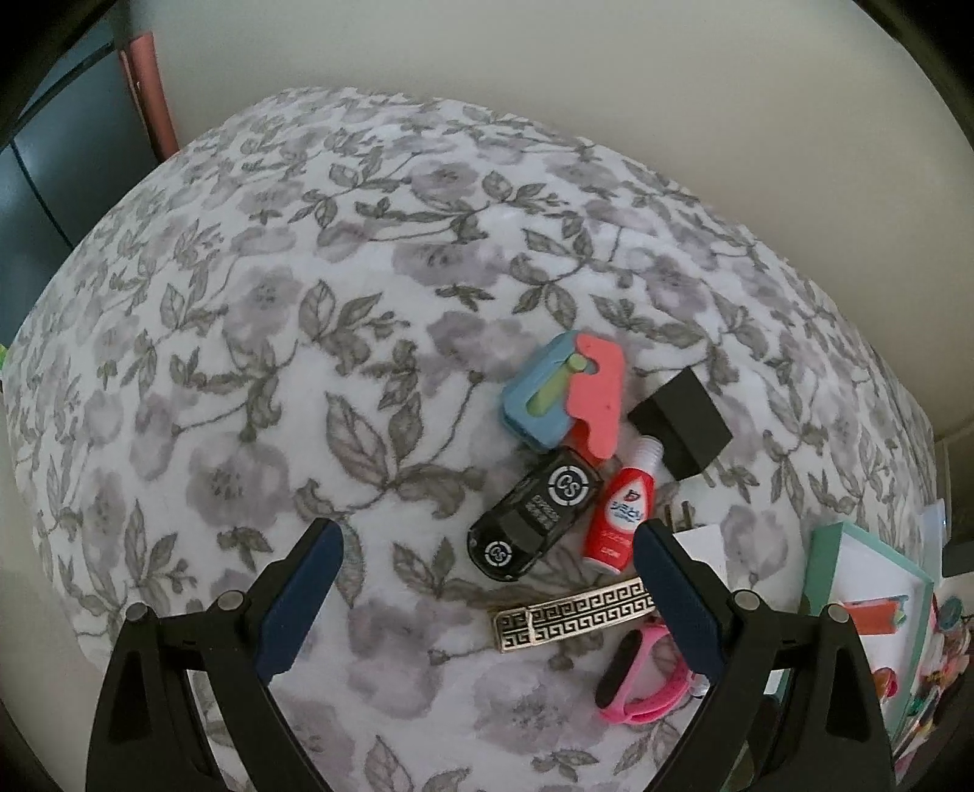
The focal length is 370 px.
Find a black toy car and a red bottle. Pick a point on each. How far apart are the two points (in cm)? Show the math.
Black toy car: at (533, 521), depth ~ 15.1 cm
Red bottle: at (621, 515), depth ~ 16.1 cm
Gap in the image plane ~ 4.3 cm
Depth gap = 16.1 - 15.1 = 1.0 cm
Distance = sqrt(gap in the image plane**2 + depth gap**2) = sqrt(4.3**2 + 1.0**2) = 4.4 cm
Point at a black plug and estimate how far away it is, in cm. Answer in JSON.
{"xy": [682, 424], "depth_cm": 17.3}
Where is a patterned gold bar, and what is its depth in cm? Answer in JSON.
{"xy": [573, 614], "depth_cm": 14.6}
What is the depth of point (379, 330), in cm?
20.6
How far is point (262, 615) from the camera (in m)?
0.062
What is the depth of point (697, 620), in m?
0.067
